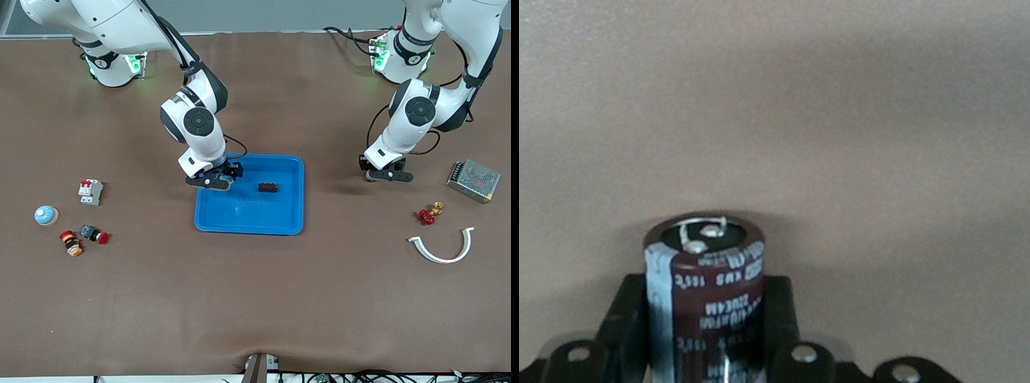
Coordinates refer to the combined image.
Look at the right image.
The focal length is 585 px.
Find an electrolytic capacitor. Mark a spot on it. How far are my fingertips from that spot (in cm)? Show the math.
Where the fingertips would meet: pixel (705, 330), depth ≈ 16.4 cm
Electrolytic capacitor: pixel (706, 320), depth ≈ 13.5 cm
Ahead = object depth - fingertip depth = 13.5 - 16.4 = -2.9 cm
Right of the fingertips ≈ 0.2 cm
Down from the fingertips ≈ -1.3 cm
Straight-line distance = √(ahead² + right² + down²) = √((-2.9)² + 0.2² + (-1.3)²) = 3.2 cm
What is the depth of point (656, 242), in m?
0.143
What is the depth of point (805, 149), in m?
0.163
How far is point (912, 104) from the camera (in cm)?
16.1
